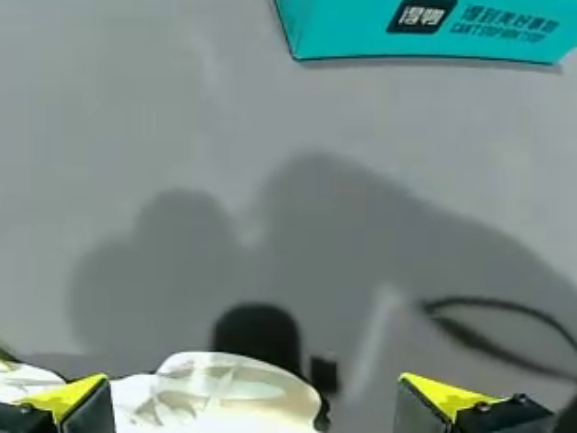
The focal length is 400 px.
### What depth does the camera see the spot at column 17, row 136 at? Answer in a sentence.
It's roughly 30.2 cm from the lens.

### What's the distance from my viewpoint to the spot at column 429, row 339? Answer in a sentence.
It's roughly 31.7 cm from the lens.

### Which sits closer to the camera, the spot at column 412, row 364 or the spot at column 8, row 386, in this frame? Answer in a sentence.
The spot at column 8, row 386 sits closer.

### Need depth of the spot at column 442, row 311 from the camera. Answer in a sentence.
It's roughly 32.4 cm from the lens.

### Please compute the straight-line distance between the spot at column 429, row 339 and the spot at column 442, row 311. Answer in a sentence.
That's roughly 2.7 cm.

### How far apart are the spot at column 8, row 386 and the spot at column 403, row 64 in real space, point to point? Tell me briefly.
roughly 46.2 cm

